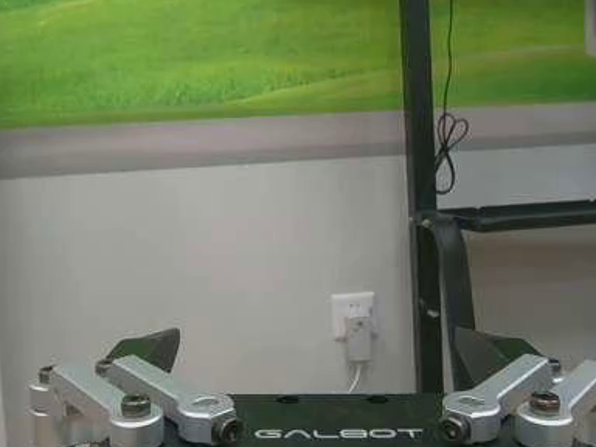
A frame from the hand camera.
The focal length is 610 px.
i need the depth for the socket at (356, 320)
114.9 cm
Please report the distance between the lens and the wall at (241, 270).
112.5 cm
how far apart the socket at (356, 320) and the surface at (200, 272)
30.1 cm
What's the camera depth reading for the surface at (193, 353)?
112.2 cm
